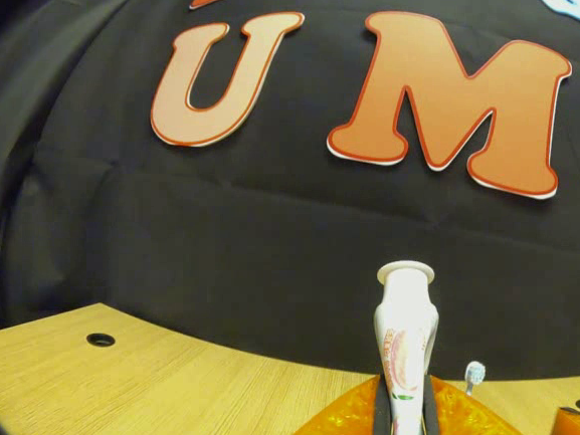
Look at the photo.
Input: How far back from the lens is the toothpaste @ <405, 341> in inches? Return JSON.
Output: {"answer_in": 4.5}
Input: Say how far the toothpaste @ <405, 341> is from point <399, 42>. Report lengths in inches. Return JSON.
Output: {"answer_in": 21.9}
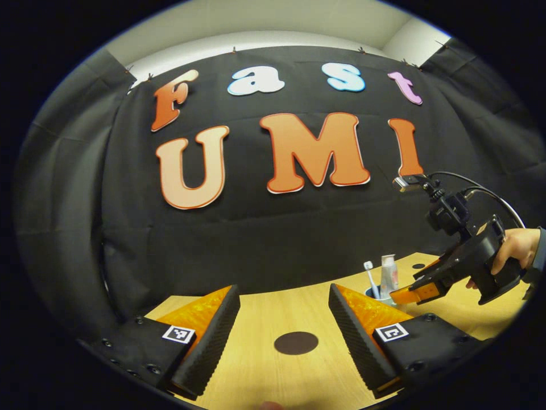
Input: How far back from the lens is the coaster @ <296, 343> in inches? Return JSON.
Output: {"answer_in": 12.2}
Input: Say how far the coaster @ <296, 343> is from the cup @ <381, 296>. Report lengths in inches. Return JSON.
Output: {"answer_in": 9.7}
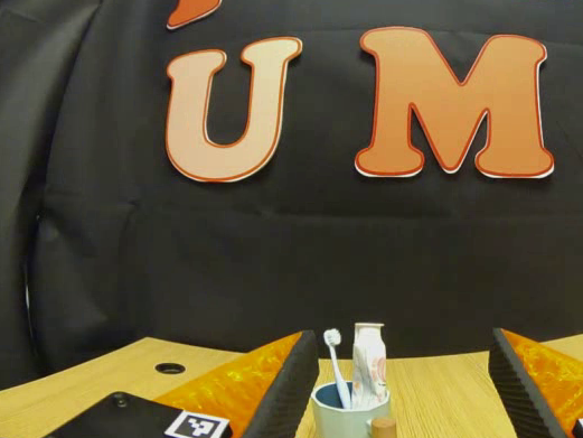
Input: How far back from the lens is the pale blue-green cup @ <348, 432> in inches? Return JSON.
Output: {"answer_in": 12.5}
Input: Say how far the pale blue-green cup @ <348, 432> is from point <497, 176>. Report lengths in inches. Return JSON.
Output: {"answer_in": 22.5}
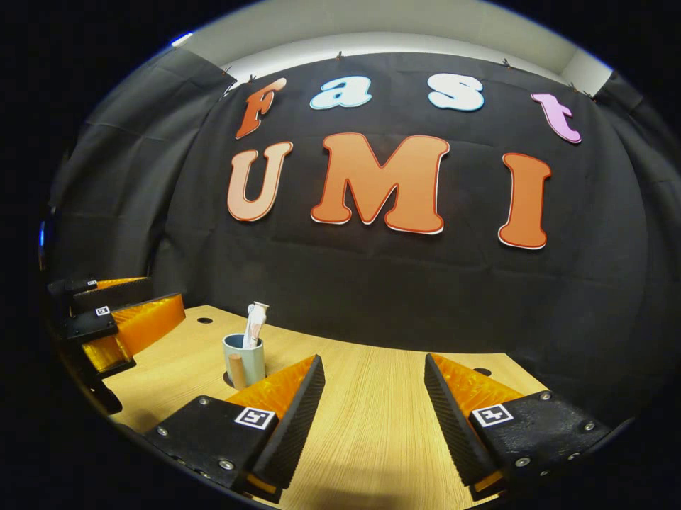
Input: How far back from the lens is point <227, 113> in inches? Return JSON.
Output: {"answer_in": 23.8}
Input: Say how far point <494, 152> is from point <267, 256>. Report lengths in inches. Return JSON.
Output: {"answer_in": 22.2}
